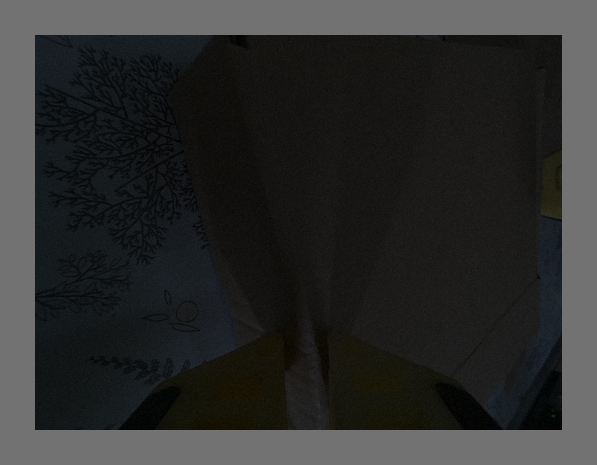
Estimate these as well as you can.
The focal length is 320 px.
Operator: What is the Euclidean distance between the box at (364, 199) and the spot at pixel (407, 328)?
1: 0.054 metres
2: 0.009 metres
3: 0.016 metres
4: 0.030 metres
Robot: 1
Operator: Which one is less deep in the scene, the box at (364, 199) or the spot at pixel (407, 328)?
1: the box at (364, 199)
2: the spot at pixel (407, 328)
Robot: 1
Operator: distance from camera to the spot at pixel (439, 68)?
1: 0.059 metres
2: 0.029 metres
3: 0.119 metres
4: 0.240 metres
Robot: 3
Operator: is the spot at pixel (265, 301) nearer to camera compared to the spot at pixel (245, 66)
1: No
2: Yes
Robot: 1
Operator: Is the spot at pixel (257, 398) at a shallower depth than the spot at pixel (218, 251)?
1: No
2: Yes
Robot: 2
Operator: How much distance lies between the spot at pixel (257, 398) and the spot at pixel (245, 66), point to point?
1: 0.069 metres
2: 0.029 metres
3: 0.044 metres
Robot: 1
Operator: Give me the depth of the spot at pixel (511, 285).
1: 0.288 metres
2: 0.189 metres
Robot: 2
